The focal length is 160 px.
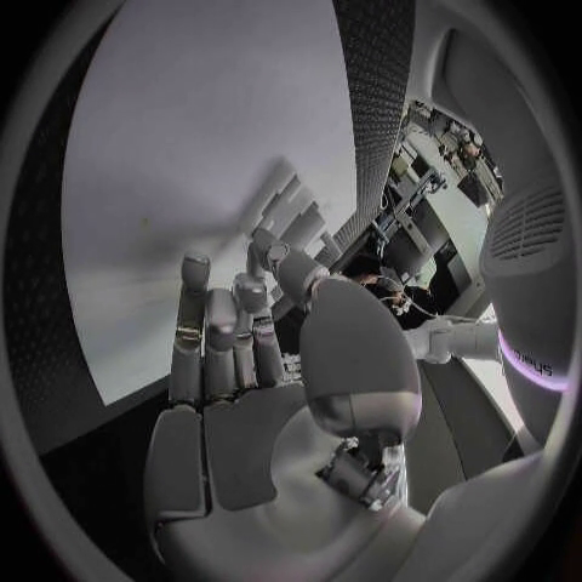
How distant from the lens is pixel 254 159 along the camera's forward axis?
0.085 m

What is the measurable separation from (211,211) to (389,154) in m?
0.315

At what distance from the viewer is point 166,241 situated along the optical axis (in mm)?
81

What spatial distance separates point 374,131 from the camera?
141 mm

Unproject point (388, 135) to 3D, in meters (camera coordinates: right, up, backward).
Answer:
(0.147, 0.180, -0.168)

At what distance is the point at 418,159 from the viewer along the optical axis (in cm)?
91.3

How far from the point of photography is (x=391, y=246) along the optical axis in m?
1.097

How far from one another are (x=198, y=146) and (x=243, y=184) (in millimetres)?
39

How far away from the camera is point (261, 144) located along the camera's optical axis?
80 millimetres

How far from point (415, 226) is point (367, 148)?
1.190 metres

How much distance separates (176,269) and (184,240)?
0.075 ft

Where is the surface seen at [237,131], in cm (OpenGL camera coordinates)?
(-2.5, 6.4, -6.5)

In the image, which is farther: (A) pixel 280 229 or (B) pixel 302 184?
(A) pixel 280 229

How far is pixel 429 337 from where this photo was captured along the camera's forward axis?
380 millimetres

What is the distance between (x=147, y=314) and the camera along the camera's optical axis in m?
0.105

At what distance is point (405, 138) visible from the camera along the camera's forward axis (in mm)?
815

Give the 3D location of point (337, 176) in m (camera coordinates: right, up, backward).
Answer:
(0.058, 0.104, -0.163)

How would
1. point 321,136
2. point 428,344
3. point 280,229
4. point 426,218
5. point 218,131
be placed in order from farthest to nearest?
point 426,218 → point 428,344 → point 280,229 → point 321,136 → point 218,131

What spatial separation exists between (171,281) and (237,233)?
0.200 feet

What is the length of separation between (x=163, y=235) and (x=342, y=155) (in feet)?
0.545

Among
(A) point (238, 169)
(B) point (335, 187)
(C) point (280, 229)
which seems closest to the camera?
(A) point (238, 169)

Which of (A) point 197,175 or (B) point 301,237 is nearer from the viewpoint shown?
(A) point 197,175
